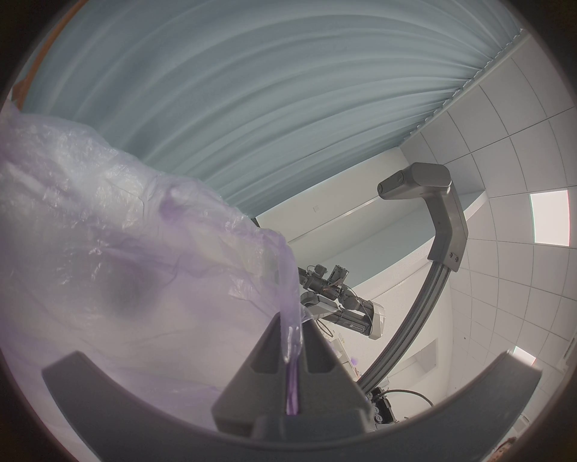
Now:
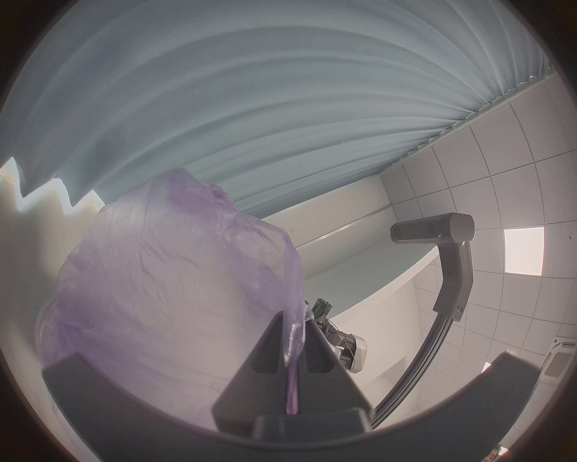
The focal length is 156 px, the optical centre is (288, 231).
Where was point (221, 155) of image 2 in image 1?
[235, 134]
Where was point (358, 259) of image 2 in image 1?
[384, 233]
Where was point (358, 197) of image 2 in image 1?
[380, 170]
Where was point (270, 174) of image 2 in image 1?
[283, 150]
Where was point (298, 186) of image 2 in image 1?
[314, 161]
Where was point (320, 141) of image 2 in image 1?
[322, 112]
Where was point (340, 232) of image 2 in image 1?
[365, 208]
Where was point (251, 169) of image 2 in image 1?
[264, 145]
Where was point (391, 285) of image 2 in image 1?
[415, 254]
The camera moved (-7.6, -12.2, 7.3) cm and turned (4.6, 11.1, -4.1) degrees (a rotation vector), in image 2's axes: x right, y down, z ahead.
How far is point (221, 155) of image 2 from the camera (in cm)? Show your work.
Match in image 1: (235, 134)
Lens distortion: too large to triangulate
Estimated depth ≈ 48.9 cm
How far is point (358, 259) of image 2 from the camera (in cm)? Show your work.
Match in image 1: (384, 233)
Lens distortion: too large to triangulate
Estimated depth ≈ 208.1 cm
